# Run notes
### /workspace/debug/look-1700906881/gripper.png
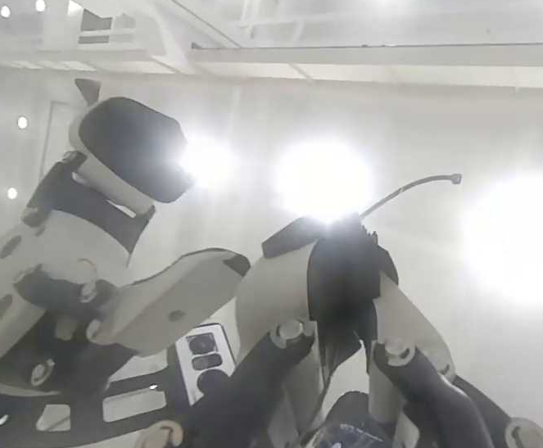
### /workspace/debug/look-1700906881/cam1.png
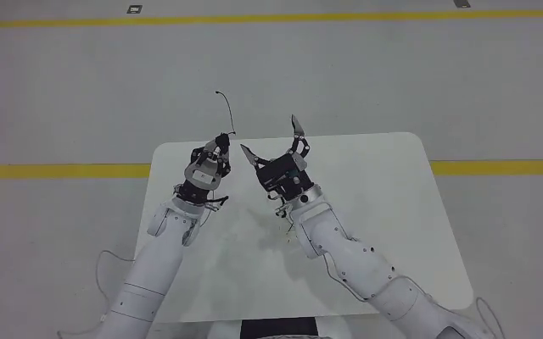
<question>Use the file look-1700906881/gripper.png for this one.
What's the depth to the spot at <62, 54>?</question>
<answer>Approx. 11.81 m</answer>
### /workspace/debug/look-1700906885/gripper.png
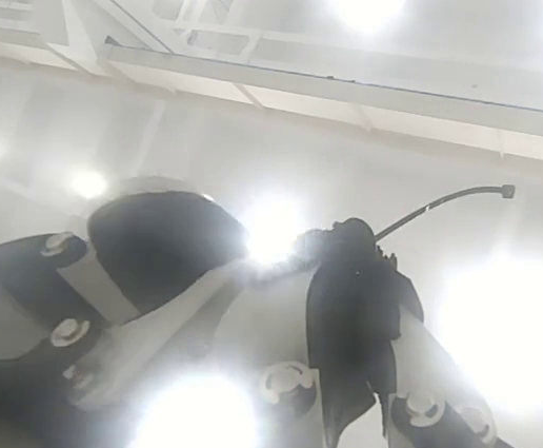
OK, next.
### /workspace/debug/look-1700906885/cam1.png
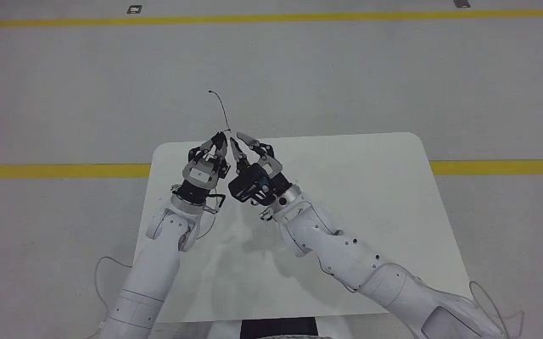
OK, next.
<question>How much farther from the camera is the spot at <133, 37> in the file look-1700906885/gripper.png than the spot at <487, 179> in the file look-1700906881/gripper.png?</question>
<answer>3.68 m</answer>
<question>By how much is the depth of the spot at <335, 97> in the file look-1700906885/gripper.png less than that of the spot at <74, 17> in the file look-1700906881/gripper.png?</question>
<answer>5.75 m</answer>
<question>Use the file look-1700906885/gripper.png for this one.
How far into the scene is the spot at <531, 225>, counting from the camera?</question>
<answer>Approx. 5.69 m</answer>
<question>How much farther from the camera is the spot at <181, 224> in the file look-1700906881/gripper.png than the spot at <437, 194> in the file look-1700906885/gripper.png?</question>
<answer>3.30 m</answer>
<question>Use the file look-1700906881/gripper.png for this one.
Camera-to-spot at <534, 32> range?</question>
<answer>Approx. 5.09 m</answer>
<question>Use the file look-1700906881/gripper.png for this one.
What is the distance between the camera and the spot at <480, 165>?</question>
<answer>Approx. 5.46 m</answer>
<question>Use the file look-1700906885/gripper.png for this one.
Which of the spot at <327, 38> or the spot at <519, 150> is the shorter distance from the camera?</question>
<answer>The spot at <519, 150></answer>
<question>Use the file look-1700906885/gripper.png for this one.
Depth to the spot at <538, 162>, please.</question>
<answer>Approx. 5.64 m</answer>
